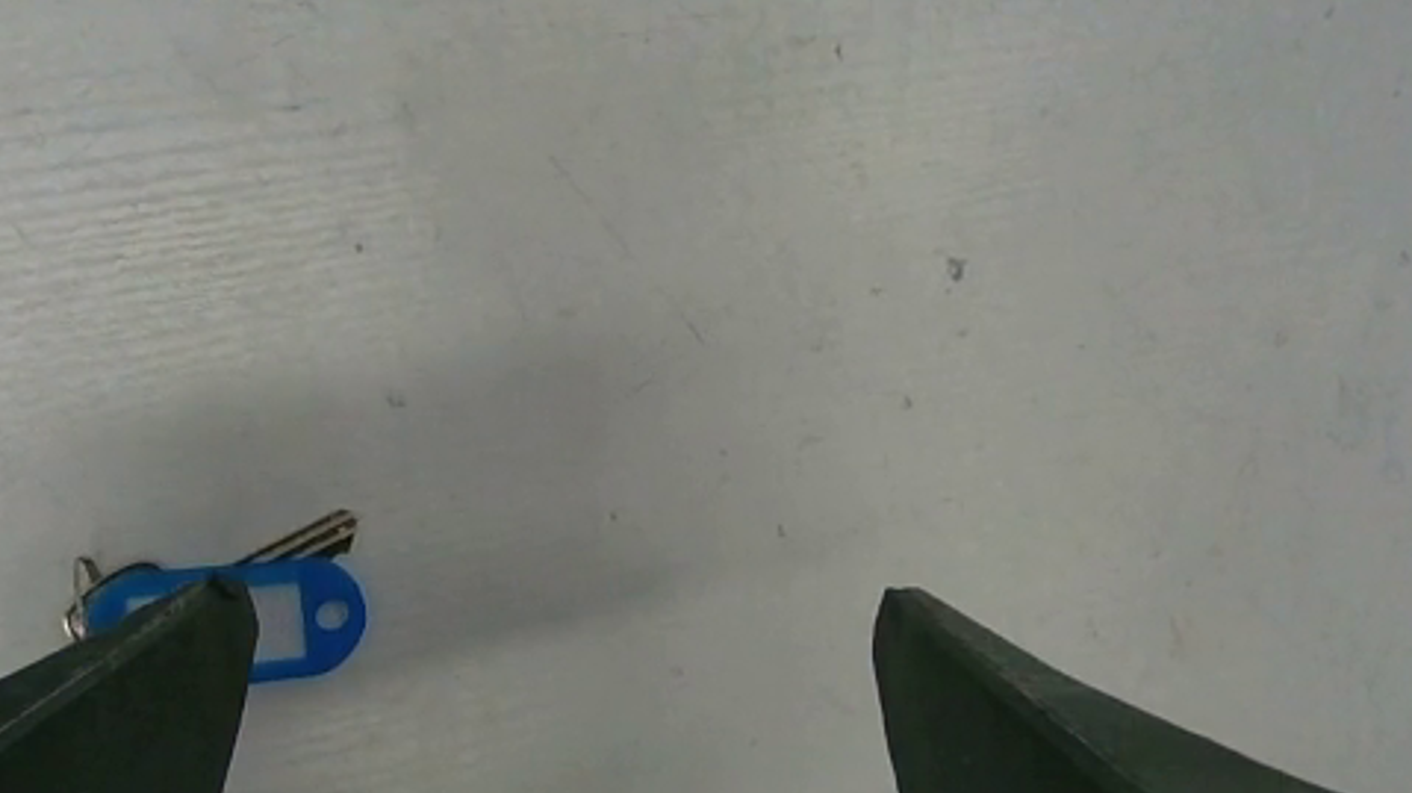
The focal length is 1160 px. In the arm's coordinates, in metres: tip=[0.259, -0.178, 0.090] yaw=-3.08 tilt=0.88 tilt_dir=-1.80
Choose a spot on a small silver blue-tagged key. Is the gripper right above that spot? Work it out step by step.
Small silver blue-tagged key: at (296, 564)
Spot straight below the gripper: (445, 543)
Offset right in the image ~ -0.027 m
Offset up in the image ~ -0.003 m
Image right, in the arm's axes = (cos(yaw), sin(yaw)) = (cos(-3.08), sin(-3.08)) = (-0.998, -0.062)
Image up, in the arm's axes = (-sin(yaw), cos(yaw)) = (0.062, -0.998)
Move = offset right * image right + offset up * image up = -0.027 * (-0.998, -0.062) + (-0.003) * (0.062, -0.998) = (0.027, 0.005) m
Target = tip + move = (0.259, -0.178) + (0.027, 0.005) = (0.286, -0.173) m
Length of the move = sqrt(0.027**2 + 0.005**2) = 0.027 m
Lined up (within 0.02 m)? 0.027 >= 0.02, so no
